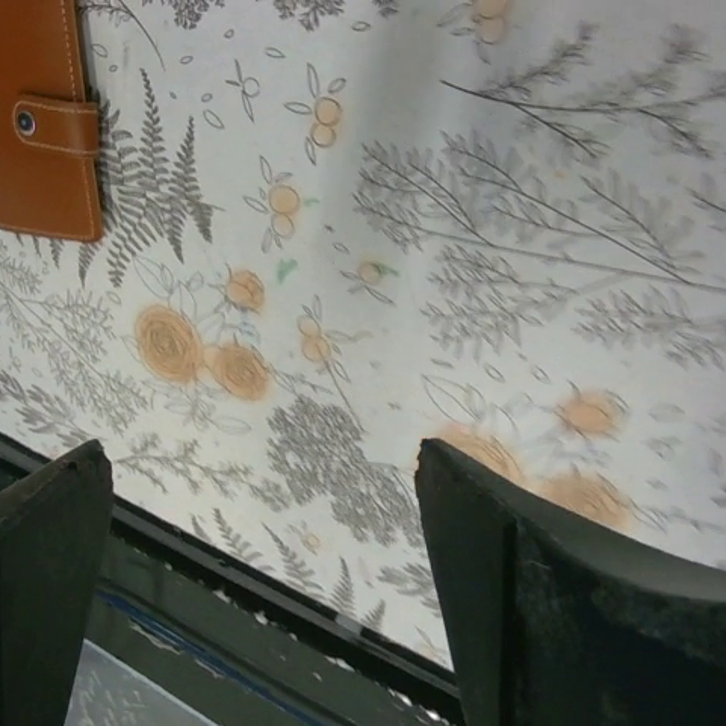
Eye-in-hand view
Measured left/right from the fingertips, the wallet @ (32, 129) sits 0.099 m to the left.
The along-axis distance from the fingertips to the wallet @ (32, 129) works out to 0.173 m.
